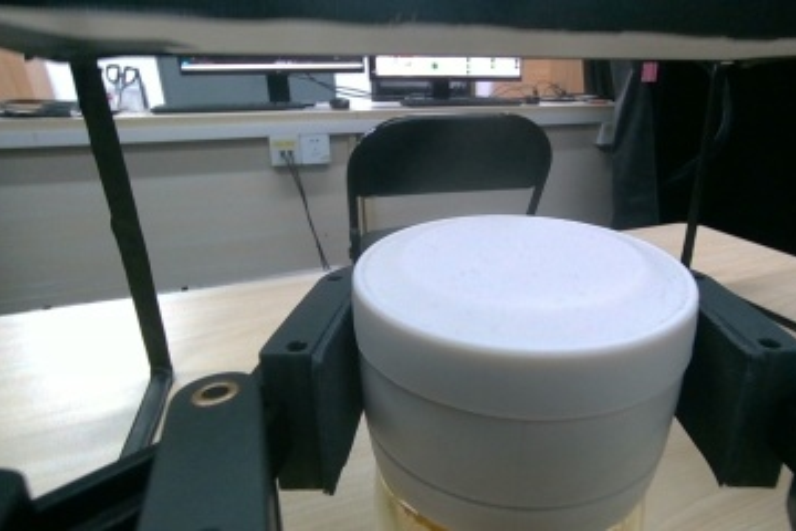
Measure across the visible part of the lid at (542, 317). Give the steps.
Actual size ~ 4.9 cm
Edge pixels: (354, 317), (693, 317)
Size in pixels = 693 - 354 = 339 px
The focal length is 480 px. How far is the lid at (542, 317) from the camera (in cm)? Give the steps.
Depth = focal length * actual size / size in pixels = 480 * 4.9 / 339 = 6.9 cm
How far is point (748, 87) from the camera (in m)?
1.35
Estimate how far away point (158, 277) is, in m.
1.41
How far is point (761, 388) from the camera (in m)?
0.07
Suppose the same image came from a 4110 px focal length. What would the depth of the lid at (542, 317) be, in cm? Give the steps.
Depth = focal length * actual size / size in pixels = 4110 * 4.9 / 339 = 59.4 cm
